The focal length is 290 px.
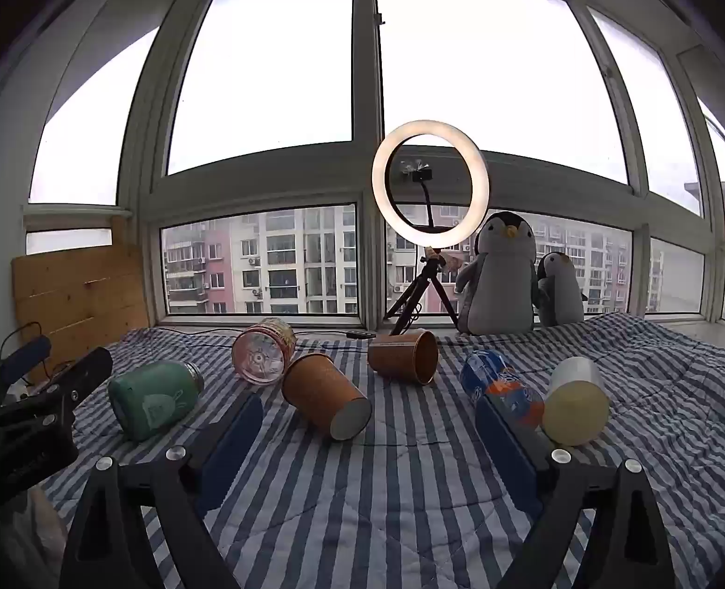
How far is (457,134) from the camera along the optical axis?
42.0 centimetres

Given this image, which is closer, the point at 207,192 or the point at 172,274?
the point at 207,192

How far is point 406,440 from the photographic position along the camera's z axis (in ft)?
0.85

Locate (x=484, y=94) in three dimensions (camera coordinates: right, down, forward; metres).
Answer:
(0.335, -0.567, 0.608)

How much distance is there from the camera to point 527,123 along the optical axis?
2.011 ft

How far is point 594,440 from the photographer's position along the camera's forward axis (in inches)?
7.79

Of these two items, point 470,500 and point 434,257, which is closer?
point 470,500

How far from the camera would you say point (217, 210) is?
0.69 meters

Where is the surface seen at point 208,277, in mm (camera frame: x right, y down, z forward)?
(-453, -56, 764)

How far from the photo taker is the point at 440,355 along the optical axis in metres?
0.48

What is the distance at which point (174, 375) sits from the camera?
0.28 m

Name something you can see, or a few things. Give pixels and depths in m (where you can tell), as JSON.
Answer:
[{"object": "brown paper cup", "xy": [324, 395], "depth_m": 0.262}, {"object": "pale yellow cup", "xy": [576, 402], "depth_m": 0.202}, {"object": "clear pink ribbed cup", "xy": [264, 350]}]

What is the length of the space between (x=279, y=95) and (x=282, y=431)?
0.80 meters

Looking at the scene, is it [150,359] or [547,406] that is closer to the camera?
[547,406]

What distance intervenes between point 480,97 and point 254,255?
0.77 m

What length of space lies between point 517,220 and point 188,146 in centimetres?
91.7

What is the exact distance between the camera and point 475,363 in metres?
0.31

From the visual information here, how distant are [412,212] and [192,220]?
2.000ft
